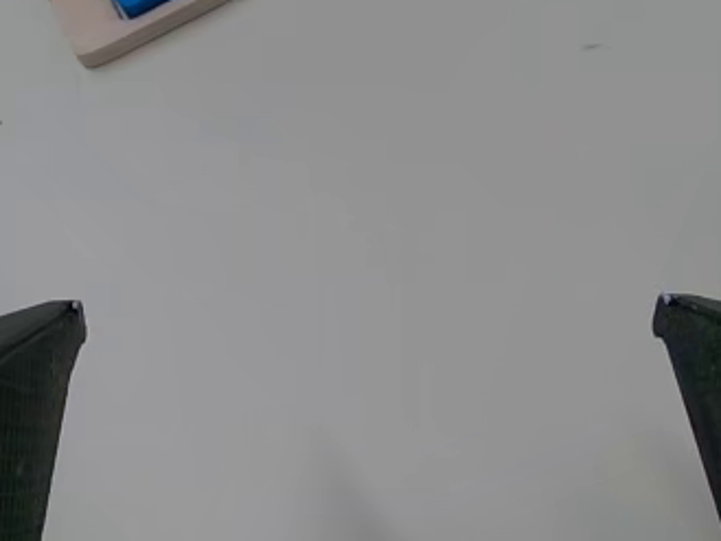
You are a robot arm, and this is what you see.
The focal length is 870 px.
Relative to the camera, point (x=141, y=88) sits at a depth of 27 cm.
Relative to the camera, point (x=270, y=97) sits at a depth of 26 cm.
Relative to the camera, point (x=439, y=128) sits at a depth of 25 cm.
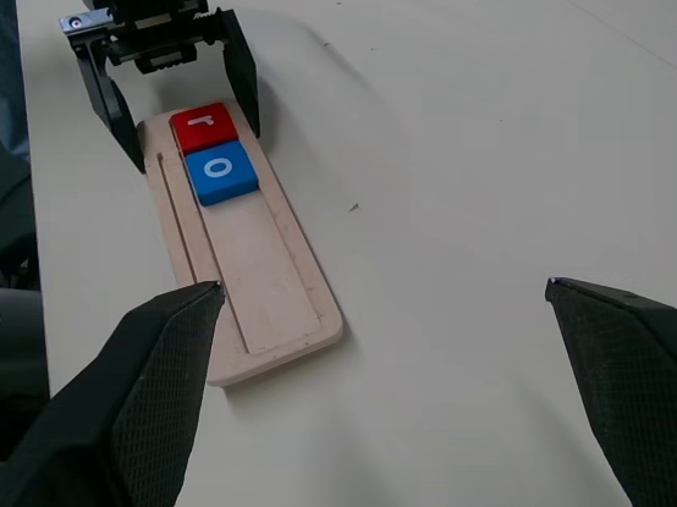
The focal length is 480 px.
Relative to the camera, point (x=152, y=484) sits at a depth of 7 cm.
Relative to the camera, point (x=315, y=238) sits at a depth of 26 cm.
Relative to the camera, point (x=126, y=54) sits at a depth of 27 cm.
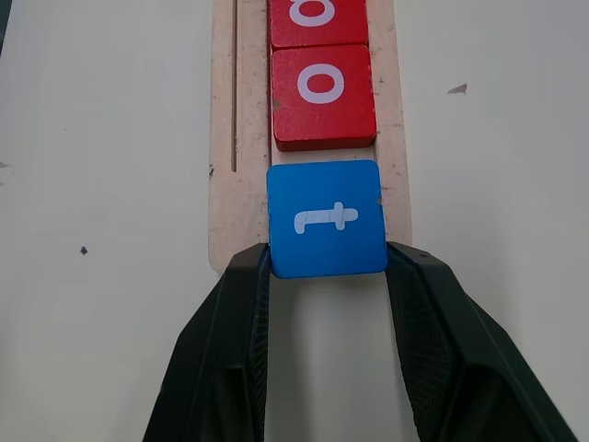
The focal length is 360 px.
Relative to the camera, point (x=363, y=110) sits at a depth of 10 cm.
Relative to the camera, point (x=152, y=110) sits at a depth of 13 cm.
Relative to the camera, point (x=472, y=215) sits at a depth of 11 cm.
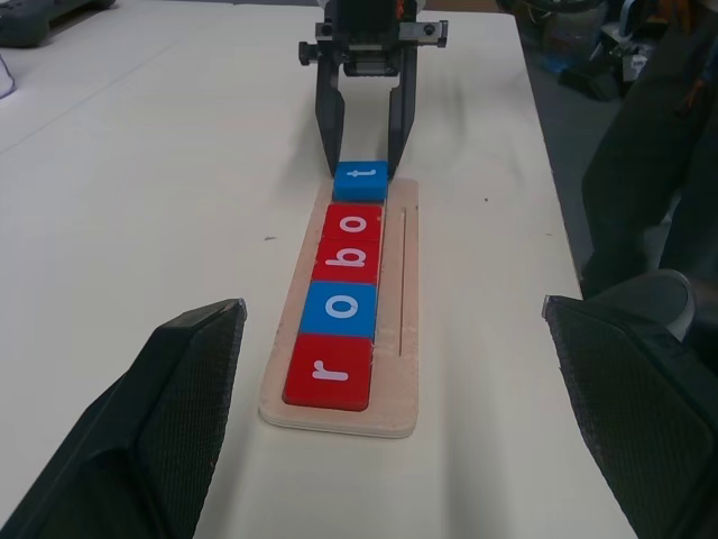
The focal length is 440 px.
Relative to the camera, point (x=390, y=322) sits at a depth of 20 cm.
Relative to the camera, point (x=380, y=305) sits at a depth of 21 cm.
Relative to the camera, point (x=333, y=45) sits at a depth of 26 cm.
